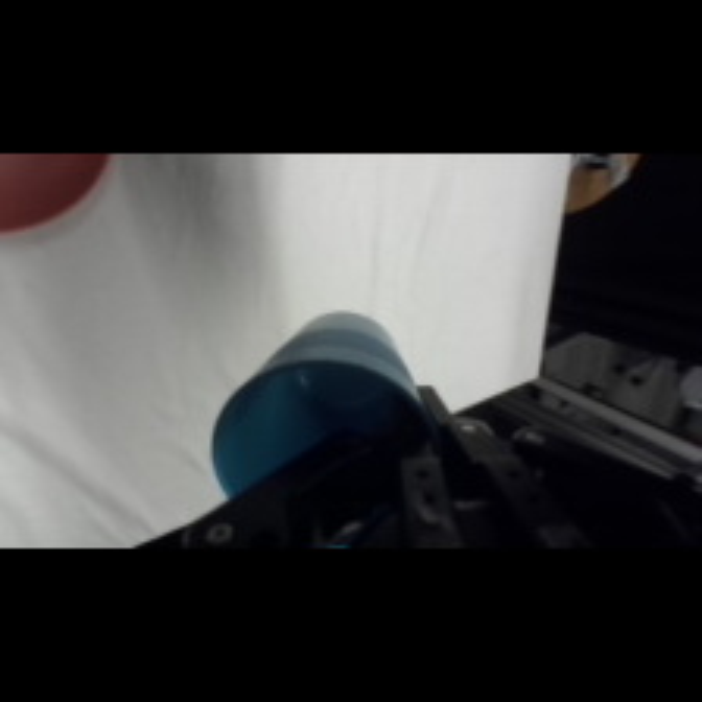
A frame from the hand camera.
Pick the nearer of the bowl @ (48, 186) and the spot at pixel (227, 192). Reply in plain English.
Looking at the bowl @ (48, 186) and the spot at pixel (227, 192), what sits nearer the lens is the bowl @ (48, 186).
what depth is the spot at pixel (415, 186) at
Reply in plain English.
The spot at pixel (415, 186) appears at a camera distance of 0.452 metres.
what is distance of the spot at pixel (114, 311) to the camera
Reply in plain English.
The camera sees the spot at pixel (114, 311) at a depth of 0.338 metres.
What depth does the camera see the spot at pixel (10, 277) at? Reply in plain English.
The distance between the lens and the spot at pixel (10, 277) is 0.296 metres.
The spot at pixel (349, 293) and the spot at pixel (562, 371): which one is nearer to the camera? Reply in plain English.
Of the spot at pixel (562, 371) and the spot at pixel (349, 293), the one nearer the lens is the spot at pixel (349, 293).
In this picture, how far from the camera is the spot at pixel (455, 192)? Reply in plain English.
The spot at pixel (455, 192) lies at roughly 0.485 metres from the camera.
